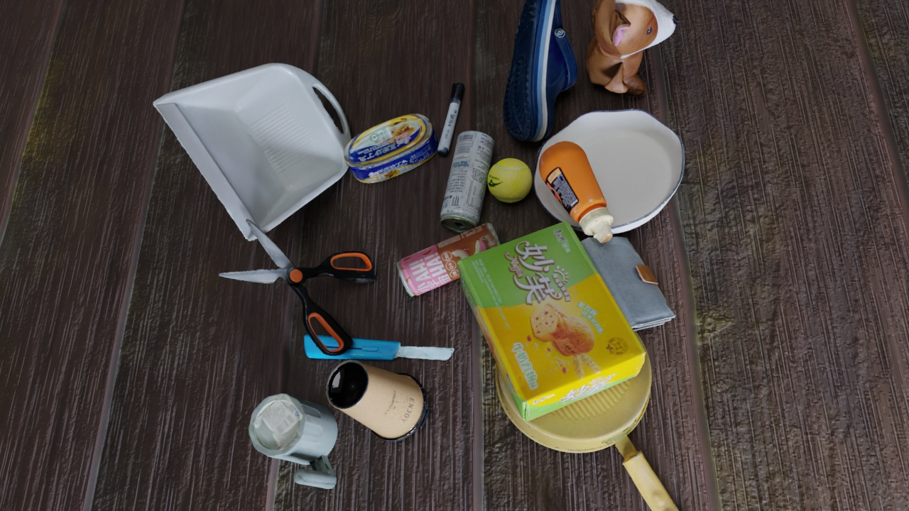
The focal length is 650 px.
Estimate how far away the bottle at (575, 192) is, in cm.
85.4
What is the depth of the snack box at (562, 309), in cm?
80.7
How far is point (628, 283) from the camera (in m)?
0.833
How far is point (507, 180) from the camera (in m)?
0.916
